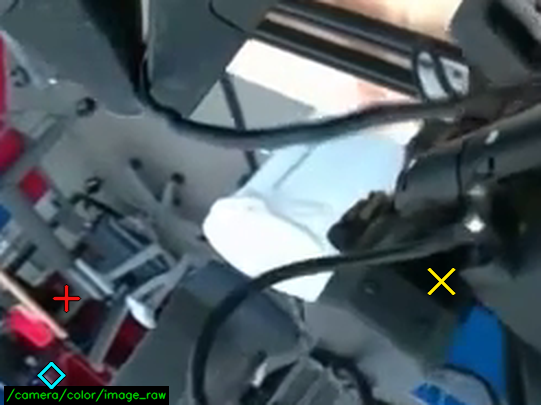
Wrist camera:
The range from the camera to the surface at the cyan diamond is 4.34 m.
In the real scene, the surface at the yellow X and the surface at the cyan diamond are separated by 4.43 m, point to point.
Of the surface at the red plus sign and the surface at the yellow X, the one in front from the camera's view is the surface at the yellow X.
